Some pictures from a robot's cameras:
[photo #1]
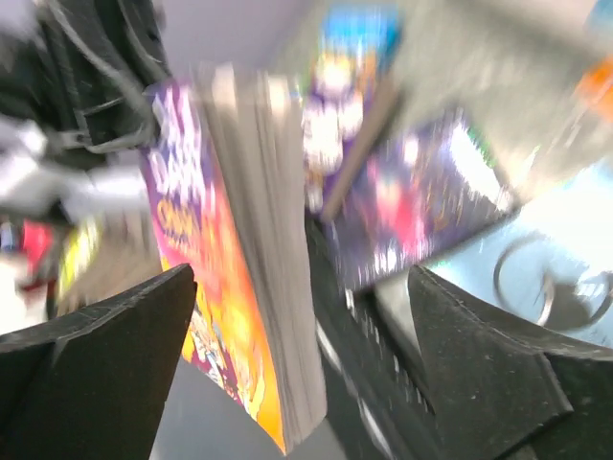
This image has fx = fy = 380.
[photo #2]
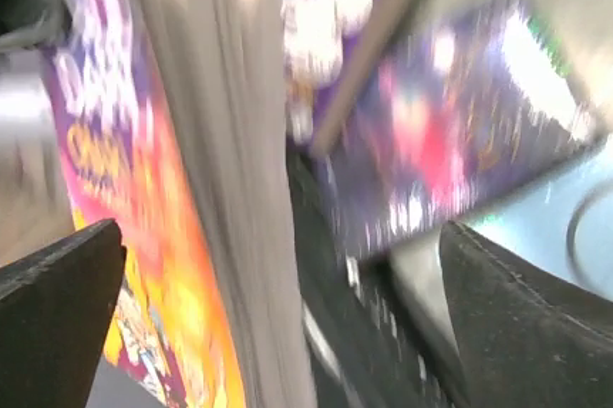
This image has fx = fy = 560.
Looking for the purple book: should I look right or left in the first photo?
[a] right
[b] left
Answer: a
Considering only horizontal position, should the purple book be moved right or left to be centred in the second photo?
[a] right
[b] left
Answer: b
